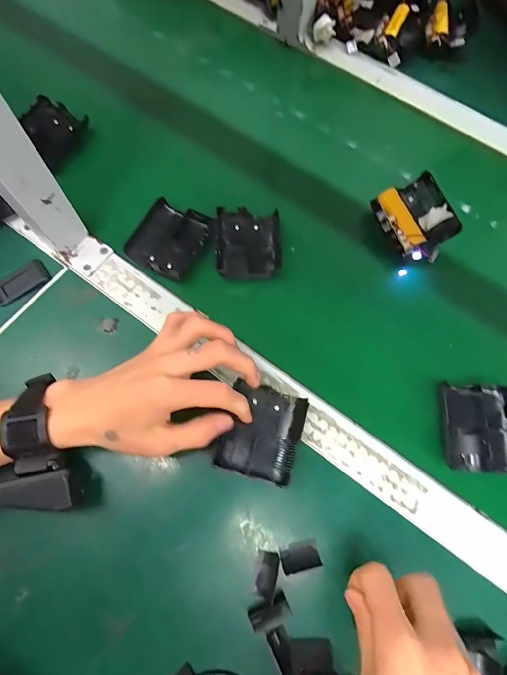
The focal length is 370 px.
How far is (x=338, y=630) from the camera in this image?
0.295 m

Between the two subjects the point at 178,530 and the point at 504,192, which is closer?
the point at 178,530

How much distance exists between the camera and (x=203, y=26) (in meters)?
0.603

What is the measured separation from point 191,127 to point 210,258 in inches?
7.80

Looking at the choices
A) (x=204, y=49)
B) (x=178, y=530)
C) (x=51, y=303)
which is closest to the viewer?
(x=178, y=530)

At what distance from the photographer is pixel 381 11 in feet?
1.640

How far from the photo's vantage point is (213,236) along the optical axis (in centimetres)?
38.6

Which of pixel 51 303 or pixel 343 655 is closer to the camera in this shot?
pixel 343 655

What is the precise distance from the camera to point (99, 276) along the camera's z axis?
38.8cm

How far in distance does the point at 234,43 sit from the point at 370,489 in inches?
27.59

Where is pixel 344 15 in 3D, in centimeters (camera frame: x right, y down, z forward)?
(12.7, -44.9, 51.1)

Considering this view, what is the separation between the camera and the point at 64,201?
0.343 metres

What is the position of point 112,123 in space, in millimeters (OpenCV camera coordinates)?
(-167, -254, 436)

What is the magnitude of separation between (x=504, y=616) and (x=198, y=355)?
1.079 ft

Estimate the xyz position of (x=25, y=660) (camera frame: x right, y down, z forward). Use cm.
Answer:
(-17.2, 24.4, 27.7)

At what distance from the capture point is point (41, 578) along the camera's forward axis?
0.299 m

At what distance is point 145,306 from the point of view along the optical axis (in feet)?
1.243

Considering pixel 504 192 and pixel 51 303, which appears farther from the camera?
pixel 504 192

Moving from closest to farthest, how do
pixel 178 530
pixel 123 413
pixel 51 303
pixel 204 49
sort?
pixel 123 413
pixel 178 530
pixel 51 303
pixel 204 49

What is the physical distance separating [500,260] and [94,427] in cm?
45.5

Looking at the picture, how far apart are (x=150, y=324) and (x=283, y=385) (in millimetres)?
149

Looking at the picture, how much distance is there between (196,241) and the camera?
15.27 inches

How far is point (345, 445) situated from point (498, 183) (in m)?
0.379
